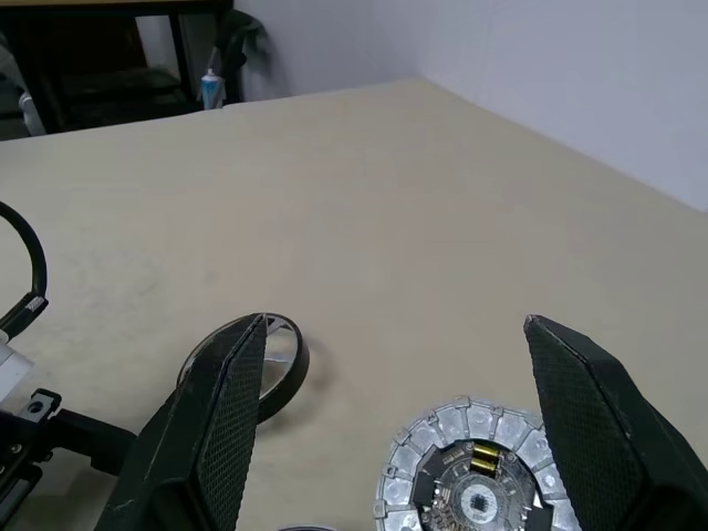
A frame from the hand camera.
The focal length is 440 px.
The point at x=572, y=474 appears at a camera distance of 3.2 in.
The distance from the camera to the point at x=539, y=503 comes out to 6.8 in.
The depth offset of the point at x=483, y=115 relative to the point at x=528, y=464 is 21.1 in.
